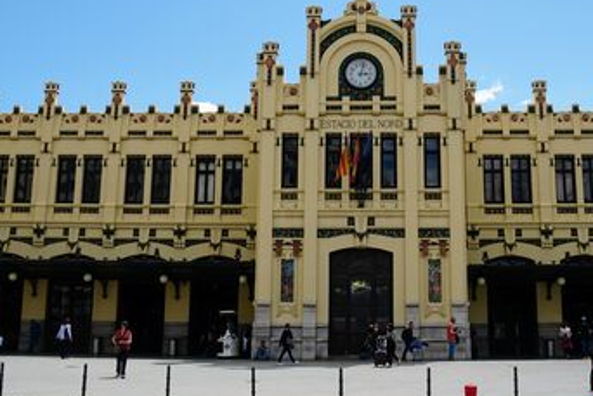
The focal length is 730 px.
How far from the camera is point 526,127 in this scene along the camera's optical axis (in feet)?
125

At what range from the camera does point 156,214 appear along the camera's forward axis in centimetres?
3985

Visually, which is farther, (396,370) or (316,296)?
(316,296)

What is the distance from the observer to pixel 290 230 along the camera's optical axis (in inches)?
1379

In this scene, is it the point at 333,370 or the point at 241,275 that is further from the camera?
the point at 241,275

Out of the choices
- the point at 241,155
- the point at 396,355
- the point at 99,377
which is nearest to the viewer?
the point at 99,377

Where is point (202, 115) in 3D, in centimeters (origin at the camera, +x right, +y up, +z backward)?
(-512, 451, -4029)

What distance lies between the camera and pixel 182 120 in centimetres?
4033

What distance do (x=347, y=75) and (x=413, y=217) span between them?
7.96 meters

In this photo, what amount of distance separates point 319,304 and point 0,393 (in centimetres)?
1760

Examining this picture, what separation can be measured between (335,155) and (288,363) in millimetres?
10258

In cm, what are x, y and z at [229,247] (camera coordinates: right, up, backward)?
(-343, -254, -3890)

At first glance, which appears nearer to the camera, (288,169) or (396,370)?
(396,370)

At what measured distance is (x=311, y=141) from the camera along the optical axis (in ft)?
117

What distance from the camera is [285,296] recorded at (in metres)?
34.6

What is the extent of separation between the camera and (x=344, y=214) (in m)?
34.9

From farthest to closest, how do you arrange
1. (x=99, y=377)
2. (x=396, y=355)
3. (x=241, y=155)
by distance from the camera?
(x=241, y=155) > (x=396, y=355) > (x=99, y=377)

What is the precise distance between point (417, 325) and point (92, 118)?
20722 mm

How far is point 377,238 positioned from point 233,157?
9752 millimetres

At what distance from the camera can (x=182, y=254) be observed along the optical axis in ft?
129

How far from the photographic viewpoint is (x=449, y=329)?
107 ft

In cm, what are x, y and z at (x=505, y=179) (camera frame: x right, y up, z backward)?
(1097, 94, -3789)

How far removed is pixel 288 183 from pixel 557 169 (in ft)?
46.9
